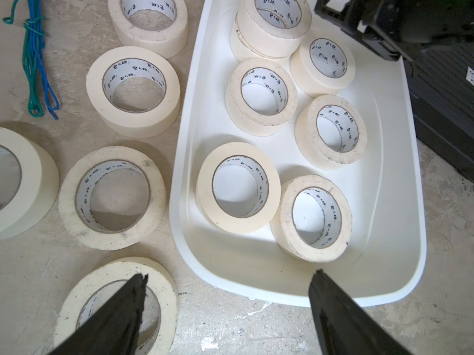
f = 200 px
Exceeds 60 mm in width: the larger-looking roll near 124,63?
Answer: Yes.
